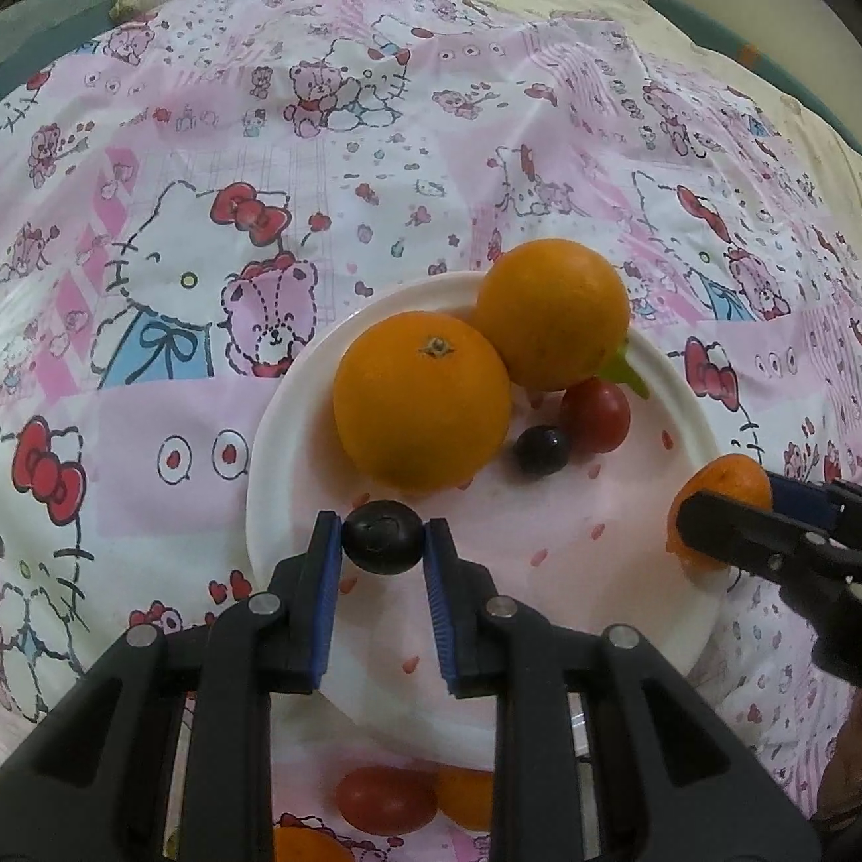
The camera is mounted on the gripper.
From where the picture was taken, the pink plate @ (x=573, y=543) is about 5.9 inches away.
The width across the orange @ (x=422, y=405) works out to 2.3 inches.
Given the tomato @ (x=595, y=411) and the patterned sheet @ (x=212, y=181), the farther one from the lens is the patterned sheet.
